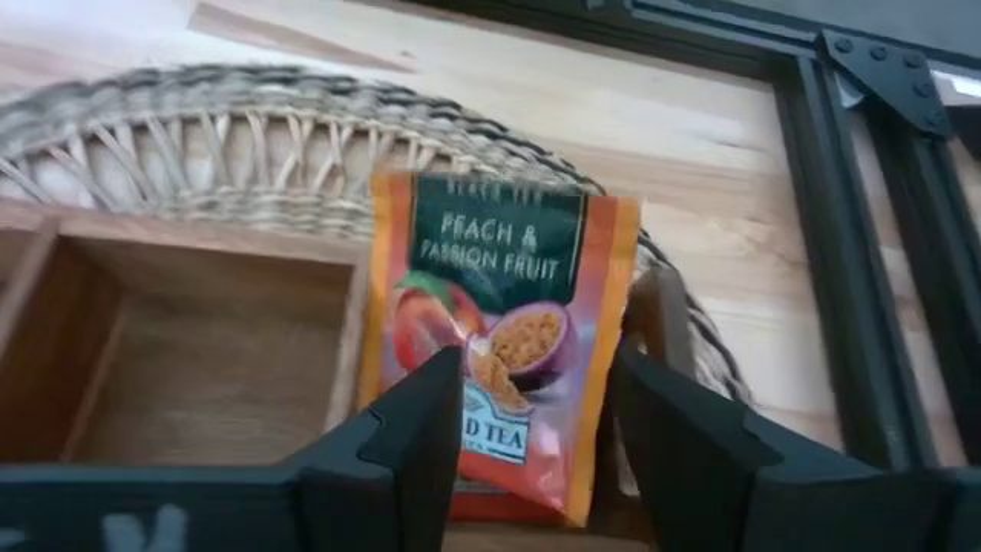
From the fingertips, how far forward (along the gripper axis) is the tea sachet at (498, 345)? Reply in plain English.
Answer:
Moving straight along its axis, the tool tip reaches the level of the tea sachet at (498, 345) after 1.2 cm.
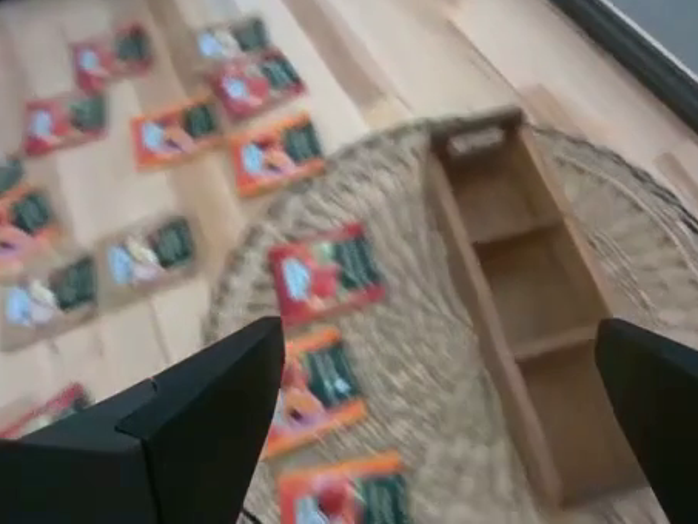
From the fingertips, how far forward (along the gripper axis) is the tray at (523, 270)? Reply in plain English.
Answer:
Moving straight along its axis, the tool tip reaches the level of the tray at (523, 270) after 22.1 cm.
